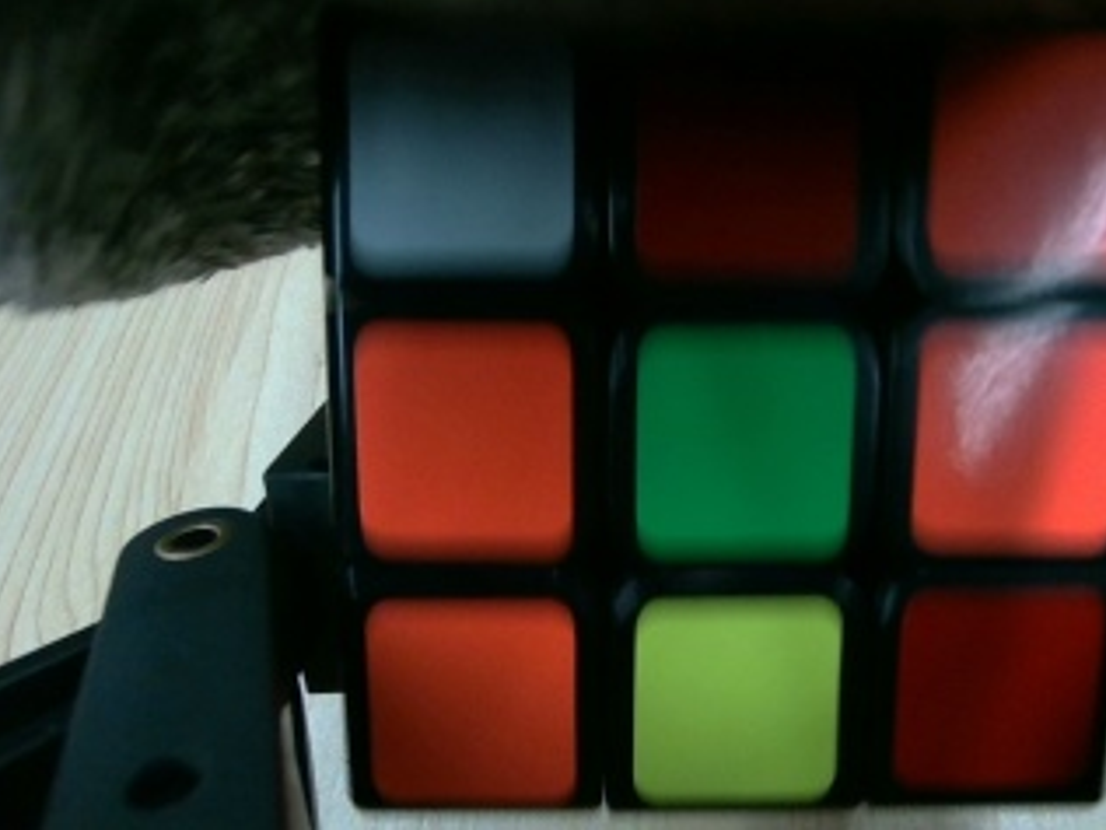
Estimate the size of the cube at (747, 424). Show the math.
True size ≈ 2.0 cm
Opposite edges: (747, 327), (747, 562)
Apparent size = 562 − 327 = 235 px
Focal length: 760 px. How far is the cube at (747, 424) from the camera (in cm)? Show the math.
Distance from the camera = focal length × true size ÷ apparent size = 760 × 2.0 ÷ 235 = 6.5 cm
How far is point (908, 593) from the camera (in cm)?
6.6
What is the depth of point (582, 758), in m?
0.07
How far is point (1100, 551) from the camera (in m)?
0.06
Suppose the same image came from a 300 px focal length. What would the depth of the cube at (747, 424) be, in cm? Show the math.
Distance from the camera = focal length × true size ÷ apparent size = 300 × 2.0 ÷ 235 = 2.6 cm
